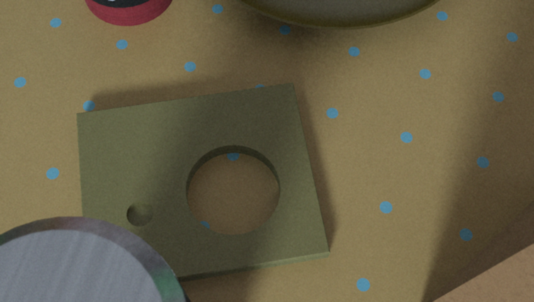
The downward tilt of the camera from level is 67 degrees.
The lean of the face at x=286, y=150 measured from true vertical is 90 degrees.
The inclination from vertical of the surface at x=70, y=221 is 45 degrees.
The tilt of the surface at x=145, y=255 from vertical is 45 degrees.
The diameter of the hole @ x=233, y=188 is 4 centimeters.
